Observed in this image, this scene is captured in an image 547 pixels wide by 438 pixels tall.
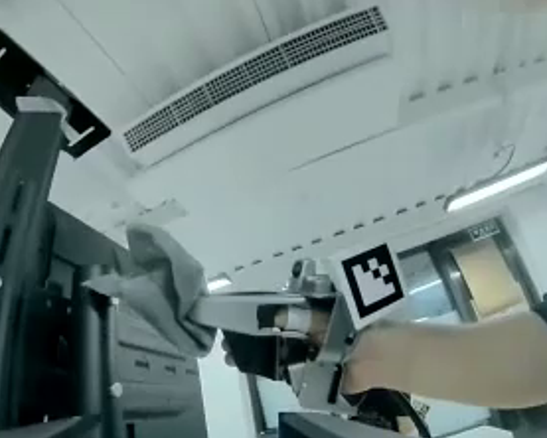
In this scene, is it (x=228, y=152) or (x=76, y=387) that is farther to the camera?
(x=228, y=152)

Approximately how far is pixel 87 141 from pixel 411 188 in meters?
3.232

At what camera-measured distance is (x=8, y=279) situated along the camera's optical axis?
0.644 feet

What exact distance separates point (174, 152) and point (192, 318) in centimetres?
151.9

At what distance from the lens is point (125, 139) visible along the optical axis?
1438mm

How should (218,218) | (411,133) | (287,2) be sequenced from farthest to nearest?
(218,218)
(411,133)
(287,2)

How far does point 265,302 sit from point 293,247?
3387 mm

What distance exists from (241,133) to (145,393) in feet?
4.835

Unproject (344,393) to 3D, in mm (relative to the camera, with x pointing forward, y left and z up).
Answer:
(252, -73, -157)

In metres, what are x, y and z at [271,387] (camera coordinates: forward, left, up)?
(3.289, -0.056, -2.019)

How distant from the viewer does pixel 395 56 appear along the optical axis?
4.868ft

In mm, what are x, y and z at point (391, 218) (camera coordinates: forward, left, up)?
(3603, -1395, 33)

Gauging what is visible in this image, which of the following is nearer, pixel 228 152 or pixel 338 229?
pixel 228 152

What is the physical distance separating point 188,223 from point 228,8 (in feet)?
5.805

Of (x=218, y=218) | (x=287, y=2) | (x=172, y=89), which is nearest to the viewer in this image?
(x=287, y=2)

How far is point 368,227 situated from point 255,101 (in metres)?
2.525

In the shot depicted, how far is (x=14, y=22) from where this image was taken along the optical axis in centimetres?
96.8

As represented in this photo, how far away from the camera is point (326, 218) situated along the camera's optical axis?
325.8 centimetres

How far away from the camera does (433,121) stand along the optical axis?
213.5 centimetres

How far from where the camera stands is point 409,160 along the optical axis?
109.98 inches

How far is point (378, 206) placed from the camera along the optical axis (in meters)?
3.326

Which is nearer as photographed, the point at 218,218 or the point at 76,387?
the point at 76,387

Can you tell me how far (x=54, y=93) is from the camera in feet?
1.193
